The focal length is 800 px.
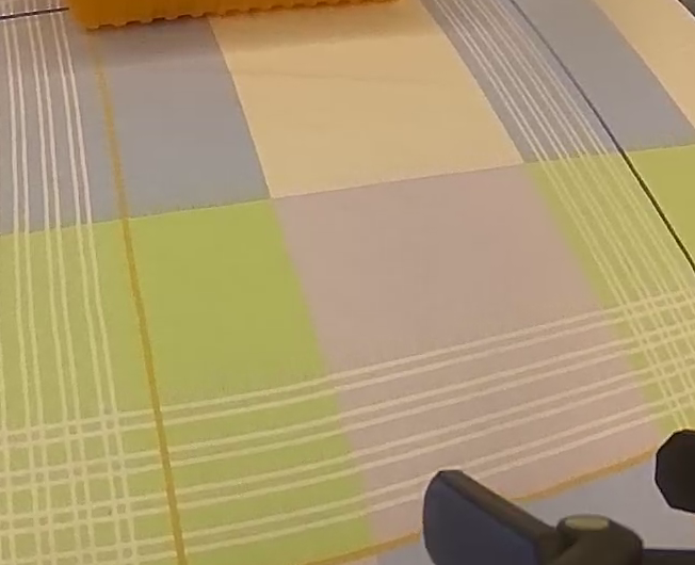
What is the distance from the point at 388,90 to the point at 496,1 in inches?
5.74

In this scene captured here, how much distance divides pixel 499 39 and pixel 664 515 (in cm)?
32.0

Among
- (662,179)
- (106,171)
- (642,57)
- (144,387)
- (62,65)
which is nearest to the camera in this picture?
(144,387)

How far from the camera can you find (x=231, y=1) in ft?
1.482

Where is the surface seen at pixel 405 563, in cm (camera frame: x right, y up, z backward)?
(2.5, -10.6, -28.9)

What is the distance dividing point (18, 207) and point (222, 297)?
0.109m

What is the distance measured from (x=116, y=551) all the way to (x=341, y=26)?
345 millimetres

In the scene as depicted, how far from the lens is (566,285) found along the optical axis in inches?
15.26

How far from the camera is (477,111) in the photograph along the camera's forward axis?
45.5 cm

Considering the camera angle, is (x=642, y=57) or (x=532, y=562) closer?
(x=532, y=562)

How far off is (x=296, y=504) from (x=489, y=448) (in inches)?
3.40

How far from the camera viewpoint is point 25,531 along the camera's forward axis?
26.4cm

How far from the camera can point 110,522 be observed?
27.5 cm

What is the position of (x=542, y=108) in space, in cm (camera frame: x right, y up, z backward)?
(12.2, 10.5, -47.0)

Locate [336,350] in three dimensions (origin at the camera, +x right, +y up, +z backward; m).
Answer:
(-0.005, -0.029, -0.340)

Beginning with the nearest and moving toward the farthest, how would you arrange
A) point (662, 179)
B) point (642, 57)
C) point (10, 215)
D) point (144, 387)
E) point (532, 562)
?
point (532, 562)
point (144, 387)
point (10, 215)
point (662, 179)
point (642, 57)

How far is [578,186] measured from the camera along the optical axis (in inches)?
17.09

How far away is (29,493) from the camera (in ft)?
0.899

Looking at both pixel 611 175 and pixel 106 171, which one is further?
pixel 611 175

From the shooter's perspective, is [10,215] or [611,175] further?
[611,175]

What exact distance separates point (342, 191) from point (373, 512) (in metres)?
0.165

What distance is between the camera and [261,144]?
15.96 inches

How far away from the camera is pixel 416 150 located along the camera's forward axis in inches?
16.74
